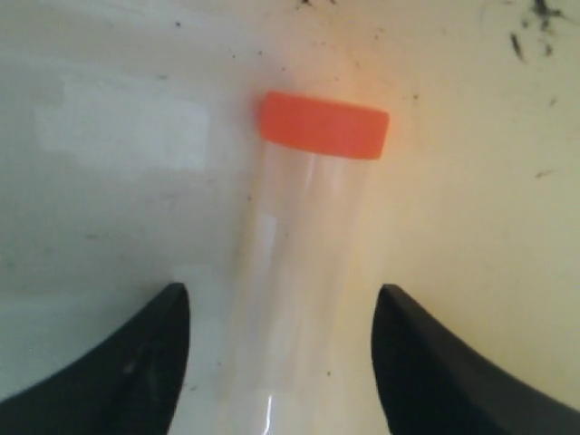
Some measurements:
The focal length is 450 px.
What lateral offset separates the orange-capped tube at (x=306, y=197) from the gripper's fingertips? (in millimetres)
7 to the right
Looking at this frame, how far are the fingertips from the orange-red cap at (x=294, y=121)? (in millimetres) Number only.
53
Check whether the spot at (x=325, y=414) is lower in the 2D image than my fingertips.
yes
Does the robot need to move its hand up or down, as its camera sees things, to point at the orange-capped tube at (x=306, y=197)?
up
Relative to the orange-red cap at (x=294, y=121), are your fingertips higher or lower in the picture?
lower
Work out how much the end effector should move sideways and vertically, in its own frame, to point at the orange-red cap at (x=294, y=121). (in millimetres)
3 to the right and 49 up
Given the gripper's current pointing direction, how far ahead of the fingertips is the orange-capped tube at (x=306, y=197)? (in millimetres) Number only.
28
